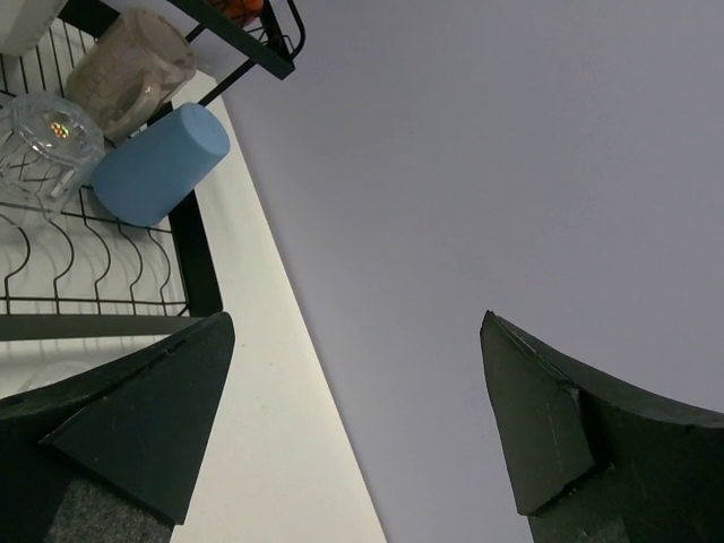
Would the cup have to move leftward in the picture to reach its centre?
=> No.
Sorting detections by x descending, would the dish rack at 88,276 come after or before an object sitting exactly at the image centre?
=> After.
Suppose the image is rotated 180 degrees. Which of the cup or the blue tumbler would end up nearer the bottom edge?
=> The cup.
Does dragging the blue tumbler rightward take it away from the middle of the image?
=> No.
